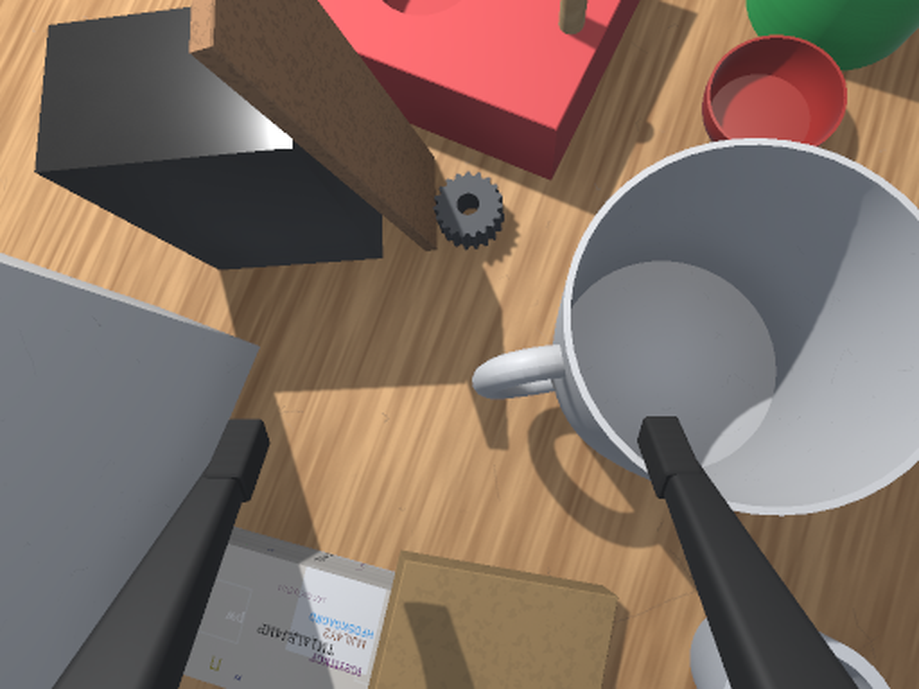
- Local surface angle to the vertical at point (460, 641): 69 degrees
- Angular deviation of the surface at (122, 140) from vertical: 90 degrees
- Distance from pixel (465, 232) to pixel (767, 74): 154 mm
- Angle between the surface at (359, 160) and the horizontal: 79 degrees
